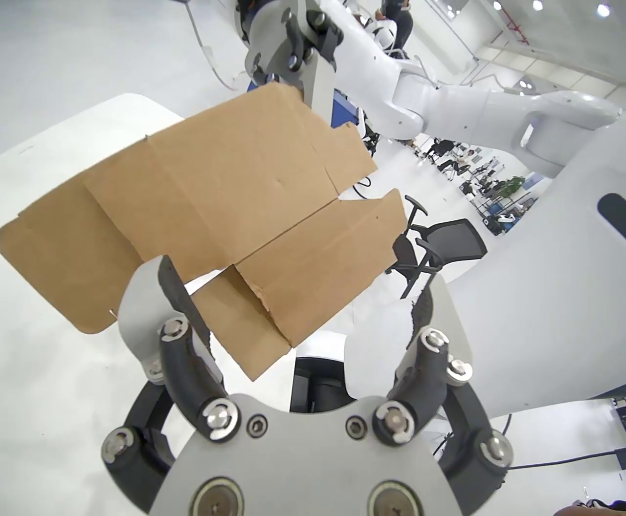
**Question:** Does the gap between the lens and the point at x=295, y=264 exceed 0.3m? (Y/N)
**Answer:** N

**Question:** Does the gap between the lens and the point at x=230, y=164 exceed 0.3m? (Y/N)
**Answer:** N

**Question:** Does the gap between the lens and the point at x=297, y=60 exceed 0.062m? (Y/N)
**Answer:** Y

**Question:** Does the gap between the lens and the point at x=474, y=33 exceed 11m? (Y/N)
**Answer:** N

**Question:** Does the gap between the lens and the point at x=545, y=281 exceed 0.17m? (Y/N)
**Answer:** Y

**Question:** Does the gap between the lens and the point at x=161, y=77 exceed 0.85m? (Y/N)
**Answer:** Y

**Question:** What is the depth value of the point at x=60, y=381 in m? Round it. Tell me briefly.
**Answer:** Looks like 0.25m.

